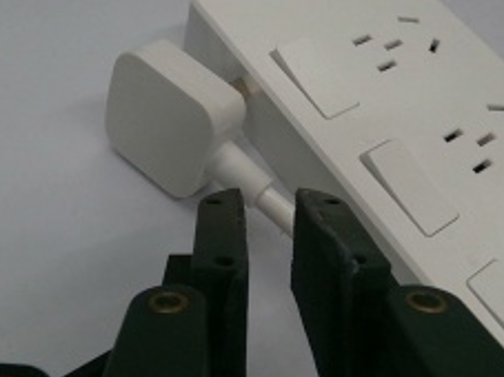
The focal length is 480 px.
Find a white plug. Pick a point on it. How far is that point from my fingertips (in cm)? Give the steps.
Where the fingertips would meet: pixel (278, 235), depth ≈ 11.2 cm
White plug: pixel (174, 116), depth ≈ 12.8 cm
Forward = object depth − fingertip depth = 12.8 − 11.2 = 1.6 cm
Right of the fingertips ≈ -2.6 cm
Down from the fingertips ≈ -3.1 cm
Total distance = √(forward² + right² + down²) = √(1.6² + (-2.6)² + (-3.1)²) = 4.4 cm
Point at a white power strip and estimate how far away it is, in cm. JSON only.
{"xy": [396, 120], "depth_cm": 14.4}
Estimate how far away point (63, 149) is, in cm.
15.0
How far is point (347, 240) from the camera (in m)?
0.082
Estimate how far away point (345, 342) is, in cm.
7.8
